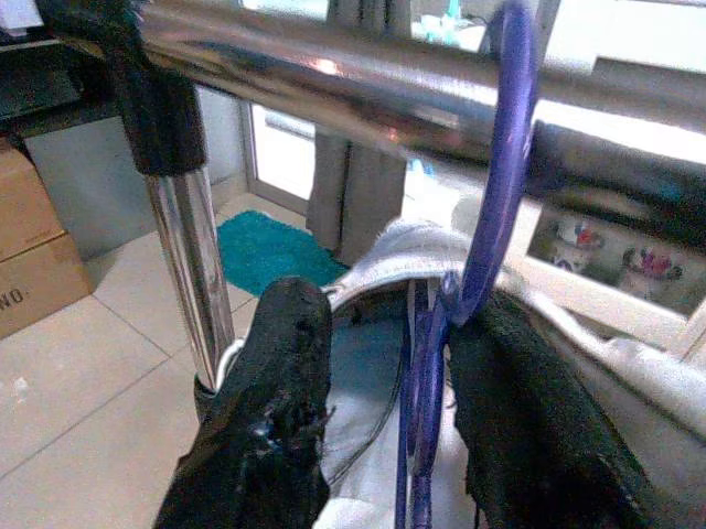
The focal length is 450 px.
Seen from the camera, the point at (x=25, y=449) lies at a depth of 91.0 centimetres.
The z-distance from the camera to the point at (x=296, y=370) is 6.8 centimetres.
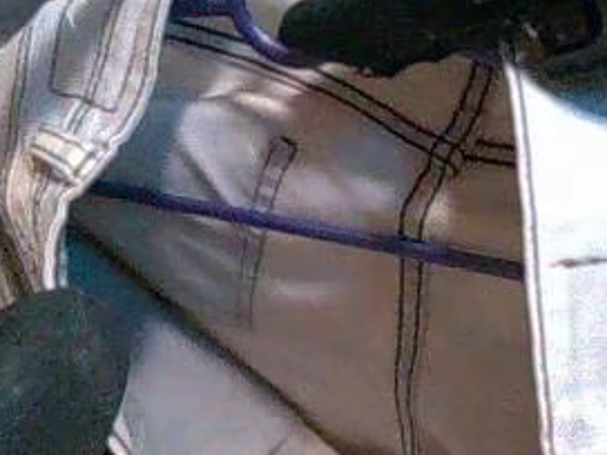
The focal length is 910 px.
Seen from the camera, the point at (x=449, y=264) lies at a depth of 34.0 centimetres.
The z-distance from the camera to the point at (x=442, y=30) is 23.8 centimetres.
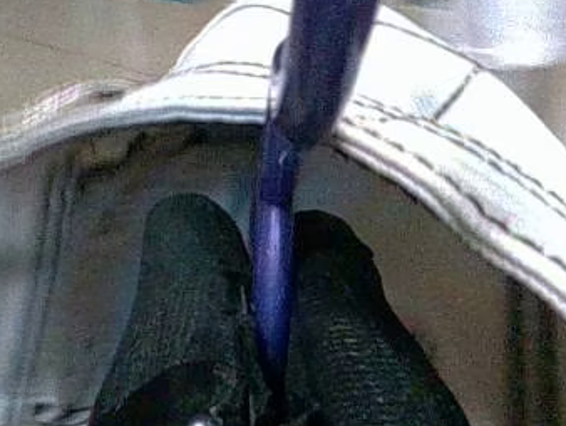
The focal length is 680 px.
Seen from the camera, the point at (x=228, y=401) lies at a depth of 6.2 centimetres.
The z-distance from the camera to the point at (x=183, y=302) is 7.1 centimetres.
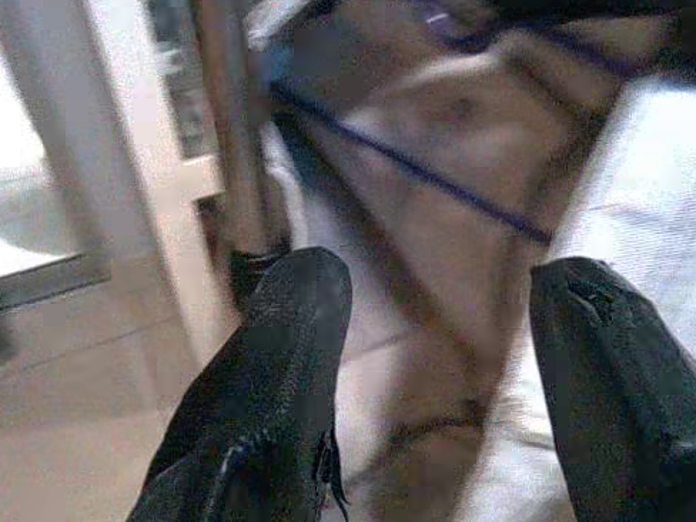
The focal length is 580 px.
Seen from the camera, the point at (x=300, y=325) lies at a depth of 7.6 centimetres.
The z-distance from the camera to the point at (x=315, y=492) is 7.5 centimetres.
